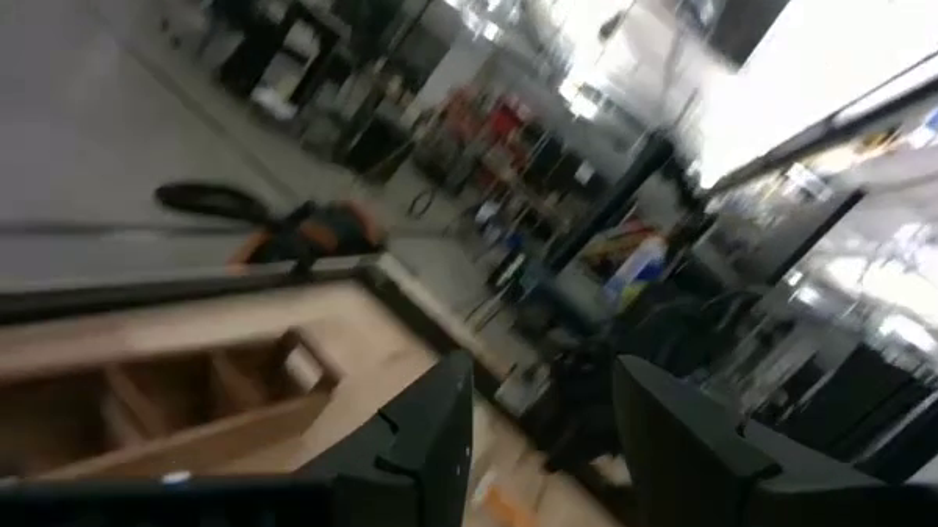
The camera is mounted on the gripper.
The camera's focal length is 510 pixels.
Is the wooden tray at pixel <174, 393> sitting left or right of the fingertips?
left
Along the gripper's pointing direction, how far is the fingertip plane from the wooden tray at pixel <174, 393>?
20.8 centimeters
